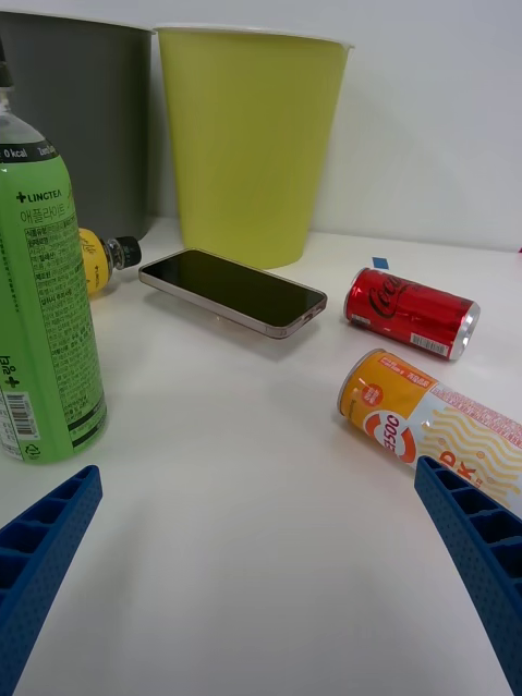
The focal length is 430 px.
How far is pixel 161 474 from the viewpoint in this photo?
9.64 inches

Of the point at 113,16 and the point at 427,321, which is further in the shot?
the point at 113,16

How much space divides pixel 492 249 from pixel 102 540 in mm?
647

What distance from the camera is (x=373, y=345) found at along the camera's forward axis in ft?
1.25

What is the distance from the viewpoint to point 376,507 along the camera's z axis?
9.32 inches

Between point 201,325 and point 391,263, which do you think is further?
point 391,263

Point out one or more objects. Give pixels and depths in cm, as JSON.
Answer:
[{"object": "green bottle", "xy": [44, 316], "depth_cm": 19.7}, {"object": "orange-topped can", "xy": [431, 419], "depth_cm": 23.4}]

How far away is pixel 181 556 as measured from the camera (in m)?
0.20

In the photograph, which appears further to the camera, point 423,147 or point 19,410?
point 423,147

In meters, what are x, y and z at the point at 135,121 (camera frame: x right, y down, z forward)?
(-0.141, -0.255, 0.476)

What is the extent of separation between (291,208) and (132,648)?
0.43 m

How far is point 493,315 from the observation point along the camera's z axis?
451mm

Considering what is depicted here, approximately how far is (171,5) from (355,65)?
0.23 m

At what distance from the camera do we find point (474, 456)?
0.712 feet

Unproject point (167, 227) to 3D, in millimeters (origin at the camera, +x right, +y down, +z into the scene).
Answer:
(-134, -174, 612)

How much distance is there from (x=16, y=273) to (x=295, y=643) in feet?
0.64

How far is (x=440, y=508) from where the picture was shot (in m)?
0.12

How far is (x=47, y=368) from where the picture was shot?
210mm
